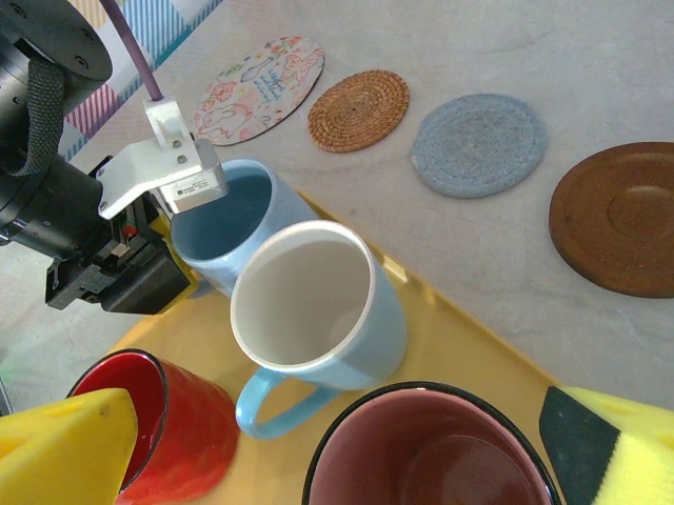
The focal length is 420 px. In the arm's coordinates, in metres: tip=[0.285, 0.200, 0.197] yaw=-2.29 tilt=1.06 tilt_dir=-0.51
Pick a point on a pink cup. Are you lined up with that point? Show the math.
Pink cup: at (432, 458)
Spot straight below the gripper: (448, 470)
Gap right in the image ≈ -0.008 m
Gap up in the image ≈ 0.006 m
Image right, in the arm's axes = (cos(yaw), sin(yaw)) = (cos(-2.29), sin(-2.29)) = (-0.659, -0.752)
Image up, in the arm's axes = (-sin(yaw), cos(yaw)) = (0.752, -0.659)
Move = gap right × image right + gap up × image up = -0.008 × (-0.659, -0.752) + 0.006 × (0.752, -0.659) = (0.010, 0.002) m
Goal = tip + move = (0.285, 0.200) + (0.010, 0.002) = (0.295, 0.202) m
Length of the move = √(0.010² + 0.002²) = 0.010 m
Lined up (within 0.02 m)? 0.010 < 0.02, so yes
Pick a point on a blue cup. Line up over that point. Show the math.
Blue cup: at (226, 225)
Spot straight below the gripper: (448, 470)
Gap right in the image ≈ -0.151 m
Gap up in the image ≈ 0.188 m
Image right, in the arm's axes = (cos(yaw), sin(yaw)) = (cos(-2.29), sin(-2.29)) = (-0.659, -0.752)
Image up, in the arm's axes = (-sin(yaw), cos(yaw)) = (0.752, -0.659)
Move = gap right × image right + gap up × image up = -0.151 × (-0.659, -0.752) + 0.188 × (0.752, -0.659) = (0.241, -0.010) m
Goal = tip + move = (0.285, 0.200) + (0.241, -0.010) = (0.526, 0.190) m
Length of the move = √(0.241² + (-0.010)²) = 0.241 m
Lined up already (within 0.02 m)? 0.241 ≥ 0.02, so no
